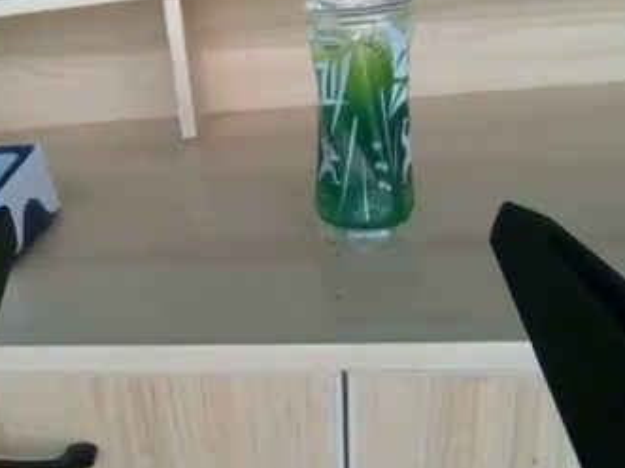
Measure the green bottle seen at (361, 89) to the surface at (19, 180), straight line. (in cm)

27.3

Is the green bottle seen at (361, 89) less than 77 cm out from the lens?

Yes.

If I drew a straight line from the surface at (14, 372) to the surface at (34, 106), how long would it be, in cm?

53.3

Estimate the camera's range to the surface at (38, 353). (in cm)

35.7

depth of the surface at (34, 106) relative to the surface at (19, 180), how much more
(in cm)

32.9

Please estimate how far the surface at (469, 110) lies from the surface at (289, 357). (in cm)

46.8

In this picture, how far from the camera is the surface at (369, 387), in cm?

37.4

